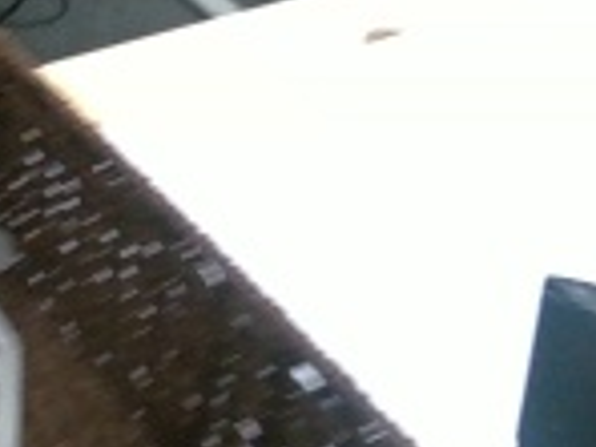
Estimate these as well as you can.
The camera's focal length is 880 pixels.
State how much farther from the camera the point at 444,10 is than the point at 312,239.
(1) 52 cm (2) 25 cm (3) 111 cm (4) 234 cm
(2)
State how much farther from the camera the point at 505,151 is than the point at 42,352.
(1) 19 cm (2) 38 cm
(1)
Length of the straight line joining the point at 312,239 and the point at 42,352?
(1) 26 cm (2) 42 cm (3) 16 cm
(3)
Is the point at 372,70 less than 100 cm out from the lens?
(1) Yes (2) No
(1)
